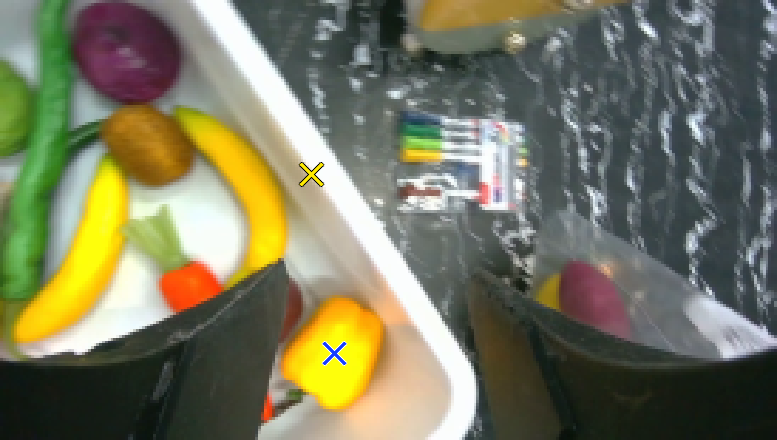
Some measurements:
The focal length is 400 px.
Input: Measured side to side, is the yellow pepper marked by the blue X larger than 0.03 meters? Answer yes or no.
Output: yes
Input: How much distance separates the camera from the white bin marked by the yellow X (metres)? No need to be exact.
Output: 0.23 meters
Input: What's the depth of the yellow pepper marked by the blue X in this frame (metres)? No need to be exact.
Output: 0.31 meters
